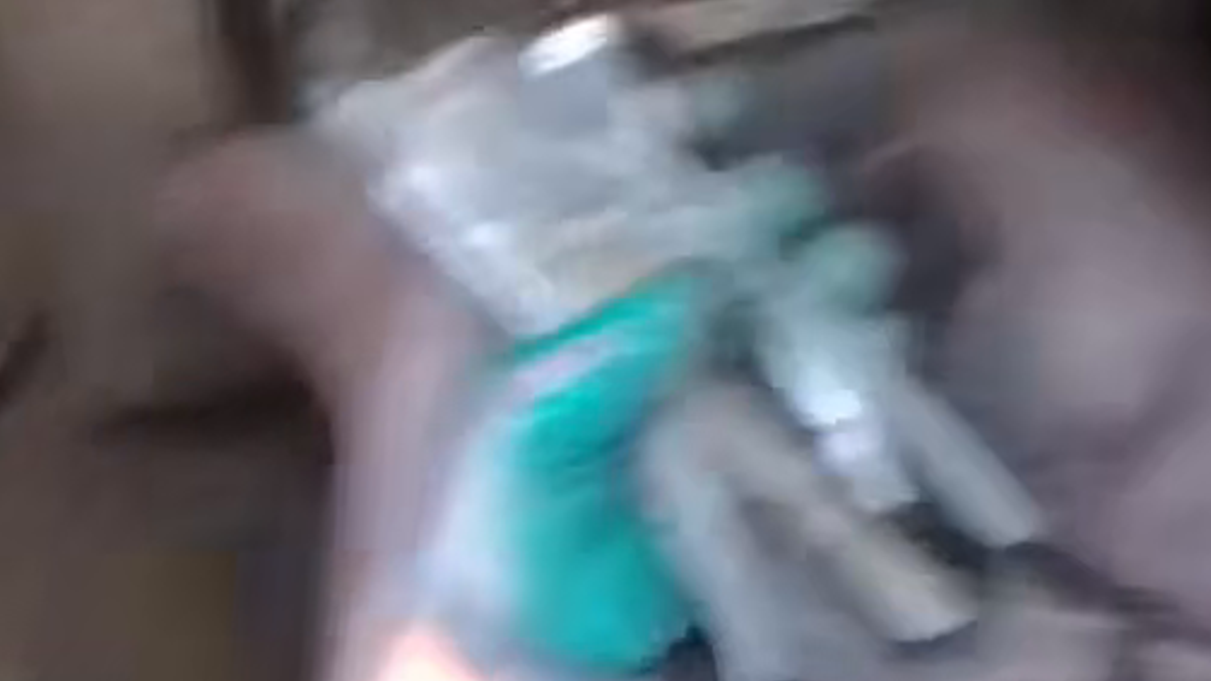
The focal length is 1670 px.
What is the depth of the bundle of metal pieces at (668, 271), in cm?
41.1
